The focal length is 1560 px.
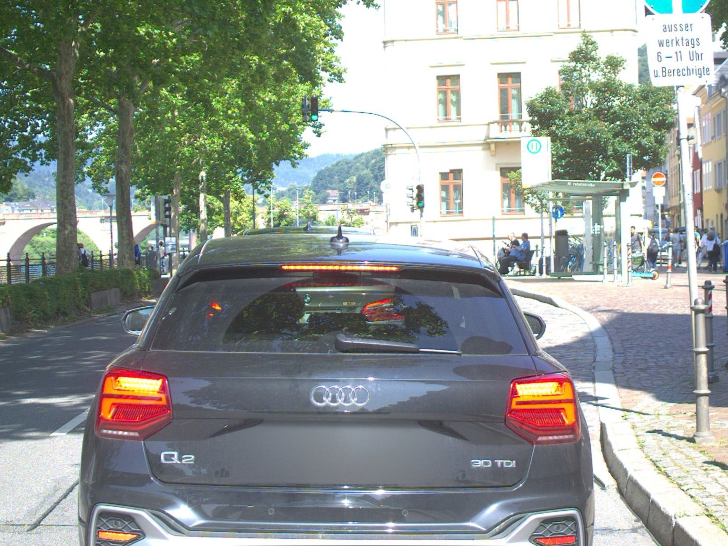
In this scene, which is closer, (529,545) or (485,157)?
(529,545)

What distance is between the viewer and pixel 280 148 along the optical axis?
79.2 metres

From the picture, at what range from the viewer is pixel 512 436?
4931mm

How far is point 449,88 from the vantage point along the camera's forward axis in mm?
68954

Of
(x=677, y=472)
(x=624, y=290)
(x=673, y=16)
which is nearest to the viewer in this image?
(x=677, y=472)

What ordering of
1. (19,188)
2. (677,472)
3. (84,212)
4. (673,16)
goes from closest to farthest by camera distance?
(677,472), (673,16), (84,212), (19,188)

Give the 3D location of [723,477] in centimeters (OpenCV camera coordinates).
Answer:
(196, 111, 849)

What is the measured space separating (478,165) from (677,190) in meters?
8.68

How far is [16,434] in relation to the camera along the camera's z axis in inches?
476

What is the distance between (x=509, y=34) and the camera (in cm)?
6846

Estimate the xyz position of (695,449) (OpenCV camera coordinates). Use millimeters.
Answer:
(2050, 1085, 9646)

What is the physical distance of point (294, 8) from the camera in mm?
37048

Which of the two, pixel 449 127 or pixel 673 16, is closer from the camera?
pixel 673 16

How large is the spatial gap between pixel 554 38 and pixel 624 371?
5416 cm

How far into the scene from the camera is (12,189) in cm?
5223

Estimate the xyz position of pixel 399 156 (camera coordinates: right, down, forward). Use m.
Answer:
(1.59, -5.18, 69.64)

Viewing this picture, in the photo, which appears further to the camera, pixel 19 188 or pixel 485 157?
pixel 485 157

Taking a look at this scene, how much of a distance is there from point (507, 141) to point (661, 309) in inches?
1730

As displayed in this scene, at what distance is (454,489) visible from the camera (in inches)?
193

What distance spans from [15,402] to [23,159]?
35482 millimetres

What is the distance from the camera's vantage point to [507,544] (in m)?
4.96

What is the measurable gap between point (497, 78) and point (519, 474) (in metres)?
64.5

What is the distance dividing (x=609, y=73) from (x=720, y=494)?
3697cm
